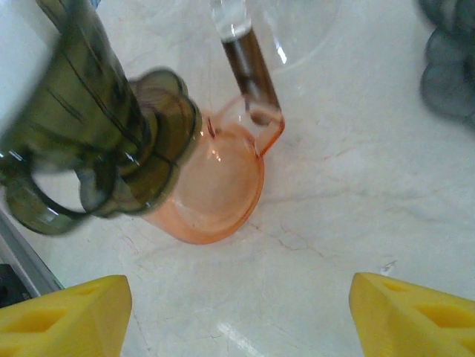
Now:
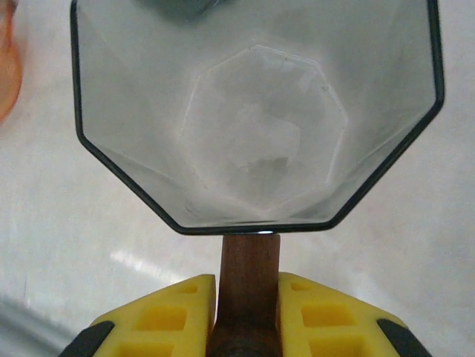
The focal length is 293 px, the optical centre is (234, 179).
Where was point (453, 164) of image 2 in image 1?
out of view
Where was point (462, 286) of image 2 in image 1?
out of view
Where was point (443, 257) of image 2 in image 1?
out of view
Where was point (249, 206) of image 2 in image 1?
out of view
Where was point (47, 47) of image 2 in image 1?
[290, 152]
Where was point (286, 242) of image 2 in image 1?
out of view
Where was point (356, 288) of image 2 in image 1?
out of view
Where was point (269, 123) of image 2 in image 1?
out of view
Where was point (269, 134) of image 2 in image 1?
out of view
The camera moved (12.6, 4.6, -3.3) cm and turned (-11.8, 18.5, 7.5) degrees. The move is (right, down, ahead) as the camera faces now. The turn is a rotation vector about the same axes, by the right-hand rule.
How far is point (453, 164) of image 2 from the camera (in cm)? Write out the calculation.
Same point in image 1: out of view, so can't triangulate
Estimated depth: about 17.9 cm
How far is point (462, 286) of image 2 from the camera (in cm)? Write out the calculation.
Same point in image 1: out of view, so can't triangulate
Estimated depth: about 17.4 cm
